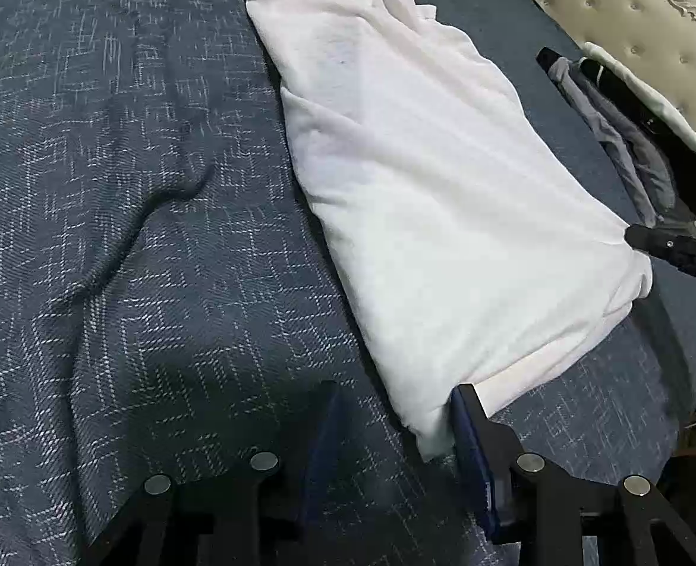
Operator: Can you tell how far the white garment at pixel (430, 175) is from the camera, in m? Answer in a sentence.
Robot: In this image, the depth of the white garment at pixel (430, 175) is roughly 0.151 metres.
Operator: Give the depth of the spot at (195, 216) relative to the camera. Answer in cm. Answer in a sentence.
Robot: The camera sees the spot at (195, 216) at a depth of 14.2 centimetres.
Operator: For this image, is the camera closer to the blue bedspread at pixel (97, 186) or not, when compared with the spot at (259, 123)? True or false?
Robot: true
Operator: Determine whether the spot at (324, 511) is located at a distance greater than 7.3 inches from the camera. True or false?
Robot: false
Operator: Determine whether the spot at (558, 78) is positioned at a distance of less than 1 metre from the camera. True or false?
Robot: true
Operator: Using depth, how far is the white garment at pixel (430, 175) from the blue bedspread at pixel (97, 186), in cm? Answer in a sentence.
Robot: Measured point to point, the white garment at pixel (430, 175) and the blue bedspread at pixel (97, 186) are 14.4 centimetres apart.
